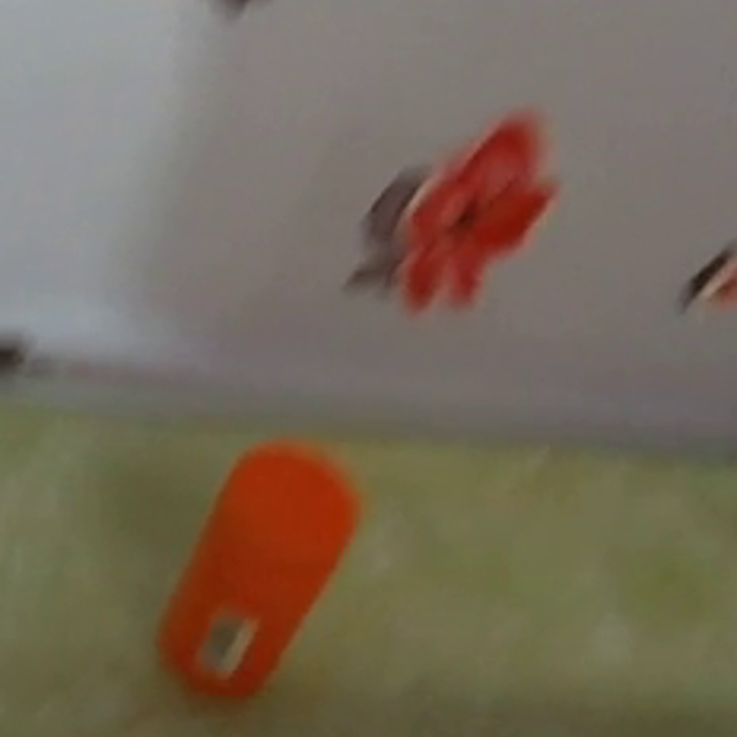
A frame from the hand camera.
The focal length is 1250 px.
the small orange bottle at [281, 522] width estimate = 4.8 cm
